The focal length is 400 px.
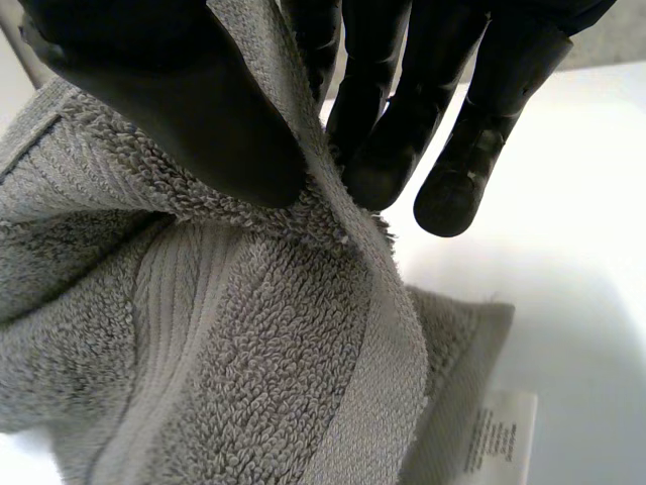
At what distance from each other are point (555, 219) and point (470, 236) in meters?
0.059

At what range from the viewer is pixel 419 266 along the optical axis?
0.259 m

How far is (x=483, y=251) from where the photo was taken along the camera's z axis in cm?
25.7

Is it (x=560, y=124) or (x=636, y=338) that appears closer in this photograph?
(x=636, y=338)

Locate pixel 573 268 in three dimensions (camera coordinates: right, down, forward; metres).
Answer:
(0.148, 0.017, 0.230)

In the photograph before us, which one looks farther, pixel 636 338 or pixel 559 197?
pixel 559 197

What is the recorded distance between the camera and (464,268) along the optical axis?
24.7cm

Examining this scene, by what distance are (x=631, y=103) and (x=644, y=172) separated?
16.8cm

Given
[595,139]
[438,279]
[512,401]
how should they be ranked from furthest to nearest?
1. [595,139]
2. [438,279]
3. [512,401]

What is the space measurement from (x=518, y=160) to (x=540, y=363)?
226mm

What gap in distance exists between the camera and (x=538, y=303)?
0.697ft

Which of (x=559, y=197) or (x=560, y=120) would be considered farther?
(x=560, y=120)

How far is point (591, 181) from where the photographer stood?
0.985ft

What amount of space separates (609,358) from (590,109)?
346mm

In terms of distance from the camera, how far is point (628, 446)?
0.492 feet

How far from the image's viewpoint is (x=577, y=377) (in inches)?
6.88

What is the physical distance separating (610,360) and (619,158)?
219 mm

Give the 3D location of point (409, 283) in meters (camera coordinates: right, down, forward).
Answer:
(0.056, 0.027, 0.247)

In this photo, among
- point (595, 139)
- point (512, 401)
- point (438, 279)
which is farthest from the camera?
point (595, 139)

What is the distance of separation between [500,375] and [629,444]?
0.163 feet

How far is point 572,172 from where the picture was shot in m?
0.317

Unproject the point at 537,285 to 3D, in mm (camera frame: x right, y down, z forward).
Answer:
(123, 26, 224)

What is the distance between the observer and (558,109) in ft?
1.436
